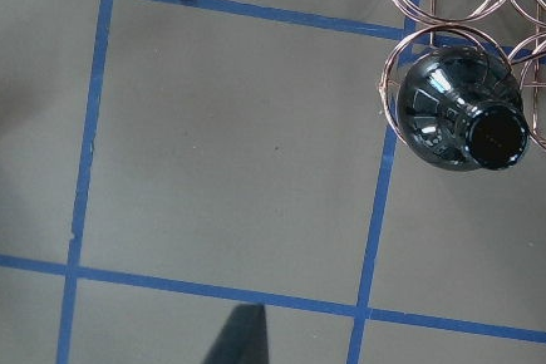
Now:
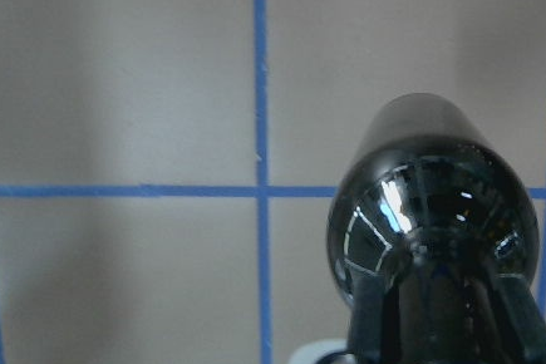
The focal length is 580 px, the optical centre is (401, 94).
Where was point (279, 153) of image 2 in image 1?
[93, 234]
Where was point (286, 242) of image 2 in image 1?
[88, 325]
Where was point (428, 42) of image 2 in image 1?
[254, 146]
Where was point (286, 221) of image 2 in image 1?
[91, 303]
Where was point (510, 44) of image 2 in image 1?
[332, 160]
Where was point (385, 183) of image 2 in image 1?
out of view
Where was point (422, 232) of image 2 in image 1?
out of view
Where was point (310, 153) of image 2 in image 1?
[124, 239]
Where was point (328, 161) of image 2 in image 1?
[140, 249]
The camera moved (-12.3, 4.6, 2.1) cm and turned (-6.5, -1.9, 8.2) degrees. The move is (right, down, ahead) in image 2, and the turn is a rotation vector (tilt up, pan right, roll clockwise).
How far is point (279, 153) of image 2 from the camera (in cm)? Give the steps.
Same point in image 1: (93, 234)
Lens distortion: small
Corrected for the turn = (93, 234) rotated by (6.5, 1.9, -8.2) degrees = (142, 204)
Parallax in x = 142 - 279 = -137 px
Pixels from centre = 142 - 401 = -259 px
Depth = (focal length * move right - pixels from centre * move ahead) / parallax = (580 * (-12.3) - (-259) * 2.1) / (-137) = (-7134 - (-543.9)) / (-137) = -6590.1 / (-137) = 48.1 cm
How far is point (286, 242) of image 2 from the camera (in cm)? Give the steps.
Same point in image 1: (88, 325)
Lens distortion: small
Corrected for the turn = (88, 325) rotated by (6.5, 1.9, -8.2) degrees = (154, 287)
Parallax in x = 154 - 286 = -132 px
Pixels from centre = 154 - 401 = -247 px
Depth = (focal length * move right - pixels from centre * move ahead) / parallax = (580 * (-12.3) - (-247) * 2.1) / (-132) = (-7134 - (-518.7)) / (-132) = -6615.3 / (-132) = 50.1 cm
